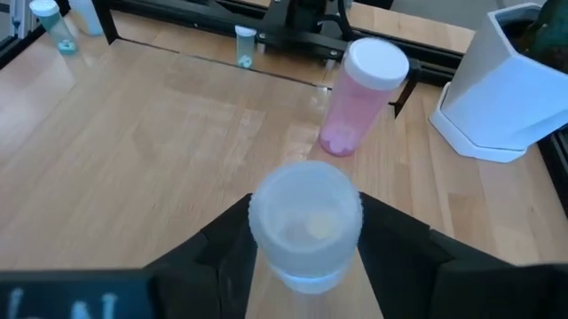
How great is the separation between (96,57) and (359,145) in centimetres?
39.3

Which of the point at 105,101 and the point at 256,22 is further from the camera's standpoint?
the point at 256,22

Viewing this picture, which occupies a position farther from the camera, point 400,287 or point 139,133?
point 139,133

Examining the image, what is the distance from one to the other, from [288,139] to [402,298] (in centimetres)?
10.8

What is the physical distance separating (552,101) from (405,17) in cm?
35.0

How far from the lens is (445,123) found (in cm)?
37.9

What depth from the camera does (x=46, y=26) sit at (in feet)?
1.146

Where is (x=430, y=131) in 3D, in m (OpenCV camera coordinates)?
(0.201, -0.037, 0.391)

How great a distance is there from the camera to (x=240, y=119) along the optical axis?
0.564 feet

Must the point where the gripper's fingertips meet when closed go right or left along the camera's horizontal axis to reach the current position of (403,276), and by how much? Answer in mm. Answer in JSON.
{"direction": "right", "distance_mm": 21}

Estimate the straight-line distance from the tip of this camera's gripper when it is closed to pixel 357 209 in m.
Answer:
0.028

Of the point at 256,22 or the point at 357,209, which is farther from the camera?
the point at 256,22

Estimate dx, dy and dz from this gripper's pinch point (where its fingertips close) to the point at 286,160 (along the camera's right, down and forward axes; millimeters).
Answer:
(-9, -17, 51)

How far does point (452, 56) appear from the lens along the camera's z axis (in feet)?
1.524

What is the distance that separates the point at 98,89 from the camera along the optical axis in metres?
0.171

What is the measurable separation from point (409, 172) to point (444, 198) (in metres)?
0.048

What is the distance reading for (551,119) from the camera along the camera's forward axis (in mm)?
306

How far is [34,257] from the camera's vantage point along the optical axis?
118 mm

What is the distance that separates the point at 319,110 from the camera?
18.4 cm

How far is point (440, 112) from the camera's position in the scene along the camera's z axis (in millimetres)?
386

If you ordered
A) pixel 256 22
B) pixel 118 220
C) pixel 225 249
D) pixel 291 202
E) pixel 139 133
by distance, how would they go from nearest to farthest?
pixel 225 249 < pixel 291 202 < pixel 118 220 < pixel 139 133 < pixel 256 22

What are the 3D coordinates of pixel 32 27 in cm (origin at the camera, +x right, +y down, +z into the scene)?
(-34.6, -18.2, 39.4)

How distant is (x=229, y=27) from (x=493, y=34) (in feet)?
1.088

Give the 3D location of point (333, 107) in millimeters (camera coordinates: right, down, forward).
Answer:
(25, -25, 144)

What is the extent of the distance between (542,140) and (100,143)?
52.4cm

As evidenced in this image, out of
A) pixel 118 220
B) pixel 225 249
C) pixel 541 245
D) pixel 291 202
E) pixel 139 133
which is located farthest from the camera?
pixel 541 245

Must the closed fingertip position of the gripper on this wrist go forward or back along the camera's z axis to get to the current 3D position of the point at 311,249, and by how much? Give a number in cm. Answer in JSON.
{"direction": "back", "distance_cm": 3.1}
